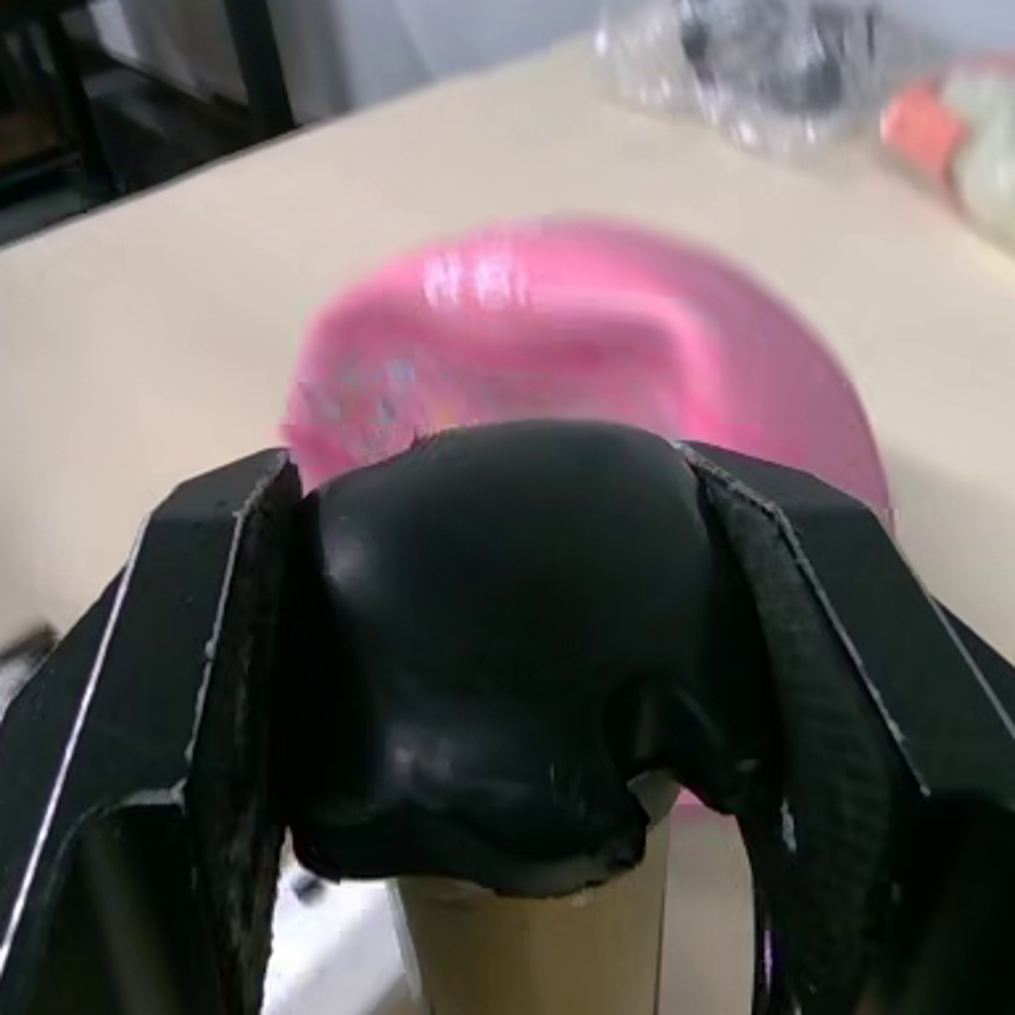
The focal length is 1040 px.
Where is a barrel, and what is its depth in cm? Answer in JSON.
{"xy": [528, 979], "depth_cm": 9.1}
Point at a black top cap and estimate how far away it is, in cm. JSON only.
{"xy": [499, 628], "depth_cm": 7.3}
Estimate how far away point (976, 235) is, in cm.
52.5
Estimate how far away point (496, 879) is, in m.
0.067
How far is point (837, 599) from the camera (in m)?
0.067
